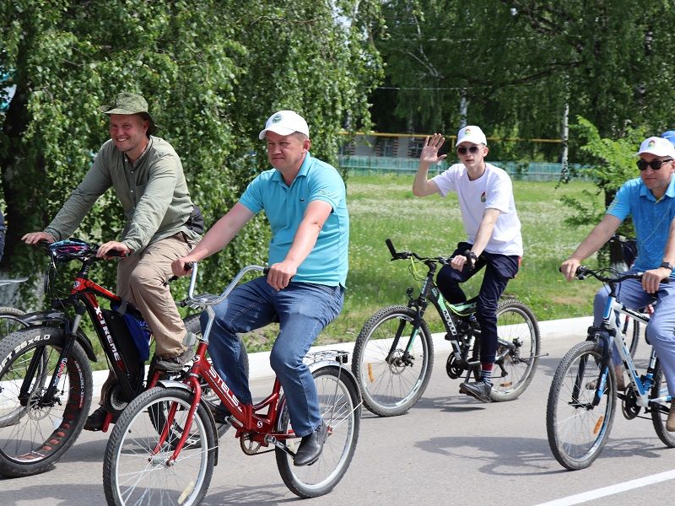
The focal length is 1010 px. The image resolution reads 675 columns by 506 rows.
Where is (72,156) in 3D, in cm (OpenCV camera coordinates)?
(-214, -78, 822)

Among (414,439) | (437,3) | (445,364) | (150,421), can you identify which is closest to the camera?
(150,421)

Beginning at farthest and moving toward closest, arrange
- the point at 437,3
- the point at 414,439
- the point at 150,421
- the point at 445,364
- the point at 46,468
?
the point at 437,3
the point at 445,364
the point at 414,439
the point at 46,468
the point at 150,421

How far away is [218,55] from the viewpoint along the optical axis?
8.67 meters

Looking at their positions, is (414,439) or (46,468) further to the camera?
(414,439)

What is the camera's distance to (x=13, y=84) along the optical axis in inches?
346

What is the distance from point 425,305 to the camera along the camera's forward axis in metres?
7.02

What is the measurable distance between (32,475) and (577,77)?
1083 cm

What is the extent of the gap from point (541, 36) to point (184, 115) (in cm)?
750

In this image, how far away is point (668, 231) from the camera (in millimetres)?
6144

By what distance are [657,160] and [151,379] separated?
3.20 m

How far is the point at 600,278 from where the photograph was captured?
5.73m

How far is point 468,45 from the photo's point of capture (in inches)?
599

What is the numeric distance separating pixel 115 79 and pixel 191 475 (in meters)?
4.57

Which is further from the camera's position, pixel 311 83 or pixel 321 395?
pixel 311 83

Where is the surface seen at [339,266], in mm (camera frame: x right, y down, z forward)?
(11, 66, 5071)

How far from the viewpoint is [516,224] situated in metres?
7.34

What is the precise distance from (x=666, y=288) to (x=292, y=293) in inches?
97.8

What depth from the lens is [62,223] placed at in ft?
19.2

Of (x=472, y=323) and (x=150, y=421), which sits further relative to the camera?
(x=472, y=323)

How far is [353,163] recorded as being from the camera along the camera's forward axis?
47681 millimetres

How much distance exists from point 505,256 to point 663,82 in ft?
24.7

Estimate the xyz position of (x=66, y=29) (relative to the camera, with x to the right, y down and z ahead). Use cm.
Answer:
(-228, -188, 852)
